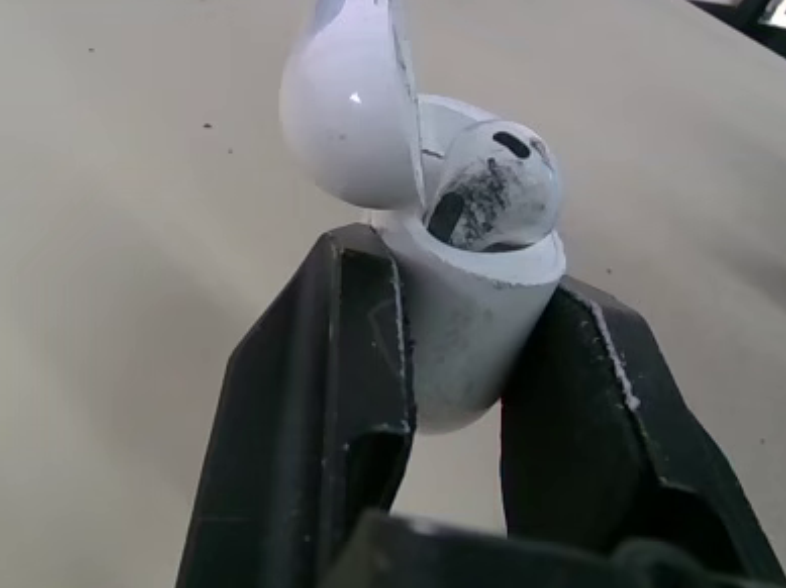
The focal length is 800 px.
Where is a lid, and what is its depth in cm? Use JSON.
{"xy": [350, 114], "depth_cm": 7.0}
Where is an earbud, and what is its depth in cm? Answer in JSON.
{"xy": [498, 190], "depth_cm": 7.5}
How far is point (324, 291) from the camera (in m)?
0.07
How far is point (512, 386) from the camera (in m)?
0.09
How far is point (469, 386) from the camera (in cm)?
8.3
